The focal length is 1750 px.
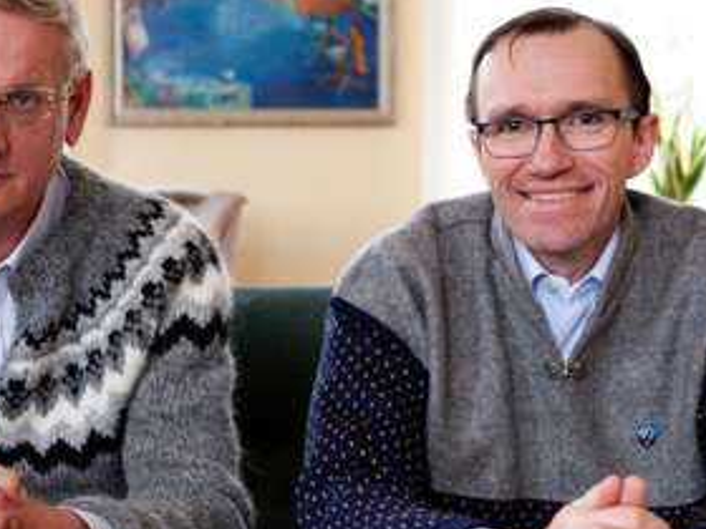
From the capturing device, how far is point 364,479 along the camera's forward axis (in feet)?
5.74

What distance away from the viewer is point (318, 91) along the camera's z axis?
6369 mm

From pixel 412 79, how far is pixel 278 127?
53cm

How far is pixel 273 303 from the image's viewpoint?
2.32 meters

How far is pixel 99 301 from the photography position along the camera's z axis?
194cm

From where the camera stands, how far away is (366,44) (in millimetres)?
6368

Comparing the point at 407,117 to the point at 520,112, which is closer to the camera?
the point at 520,112

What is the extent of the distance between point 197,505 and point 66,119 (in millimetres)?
462

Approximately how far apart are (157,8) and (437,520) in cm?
492

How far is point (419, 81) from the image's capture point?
253 inches

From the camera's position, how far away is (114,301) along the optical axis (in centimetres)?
194

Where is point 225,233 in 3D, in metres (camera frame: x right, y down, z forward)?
(-0.42, -0.10, 5.77)

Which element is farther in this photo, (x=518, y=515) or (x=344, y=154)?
(x=344, y=154)

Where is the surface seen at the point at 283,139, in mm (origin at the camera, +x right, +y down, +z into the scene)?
(-254, -457, 6394)

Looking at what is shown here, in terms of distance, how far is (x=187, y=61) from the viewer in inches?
249

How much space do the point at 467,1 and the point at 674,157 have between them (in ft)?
3.13

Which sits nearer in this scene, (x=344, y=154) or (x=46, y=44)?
(x=46, y=44)

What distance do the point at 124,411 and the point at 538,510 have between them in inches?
18.2

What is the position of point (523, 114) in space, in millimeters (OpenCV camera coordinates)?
(180, -159, 1849)

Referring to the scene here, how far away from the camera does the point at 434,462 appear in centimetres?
185

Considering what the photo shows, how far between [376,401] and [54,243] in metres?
0.43
